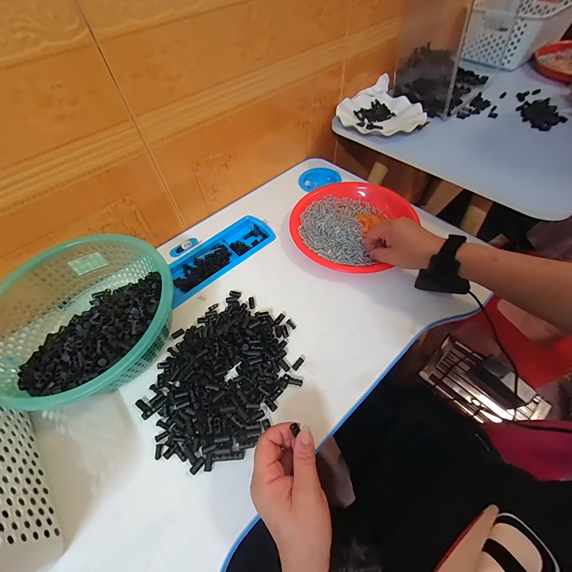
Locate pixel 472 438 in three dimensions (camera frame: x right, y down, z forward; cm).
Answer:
(30.7, 25.1, 44.8)

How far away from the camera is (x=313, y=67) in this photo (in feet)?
1.853

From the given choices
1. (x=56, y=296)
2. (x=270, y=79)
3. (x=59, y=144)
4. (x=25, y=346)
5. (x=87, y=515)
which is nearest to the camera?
(x=87, y=515)

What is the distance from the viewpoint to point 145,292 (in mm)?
382

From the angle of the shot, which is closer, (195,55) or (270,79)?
(195,55)

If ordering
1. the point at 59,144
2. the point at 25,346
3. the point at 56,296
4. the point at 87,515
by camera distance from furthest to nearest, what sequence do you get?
the point at 56,296 > the point at 25,346 > the point at 59,144 > the point at 87,515

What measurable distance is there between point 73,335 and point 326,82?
804 millimetres

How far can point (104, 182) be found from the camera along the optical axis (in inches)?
15.75

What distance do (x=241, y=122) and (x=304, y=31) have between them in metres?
0.196

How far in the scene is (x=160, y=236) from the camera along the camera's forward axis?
520 millimetres

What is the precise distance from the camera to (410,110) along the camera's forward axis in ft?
2.003

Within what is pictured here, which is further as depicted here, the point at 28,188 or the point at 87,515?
the point at 28,188

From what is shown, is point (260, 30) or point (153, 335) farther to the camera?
point (260, 30)

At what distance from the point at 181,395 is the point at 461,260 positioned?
412 millimetres

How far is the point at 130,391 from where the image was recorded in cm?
36.7

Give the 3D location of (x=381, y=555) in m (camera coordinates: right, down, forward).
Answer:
(0.148, 0.417, 0.422)

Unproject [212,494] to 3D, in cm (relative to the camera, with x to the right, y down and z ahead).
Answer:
(-8.1, 23.0, 30.0)

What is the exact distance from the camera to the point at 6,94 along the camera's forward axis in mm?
295

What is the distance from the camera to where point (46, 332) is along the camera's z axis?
40.7cm

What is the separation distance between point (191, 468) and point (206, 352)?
0.134m

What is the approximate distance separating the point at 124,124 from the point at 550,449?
821mm

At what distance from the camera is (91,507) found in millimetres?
298

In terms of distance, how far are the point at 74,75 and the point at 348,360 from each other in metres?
0.492
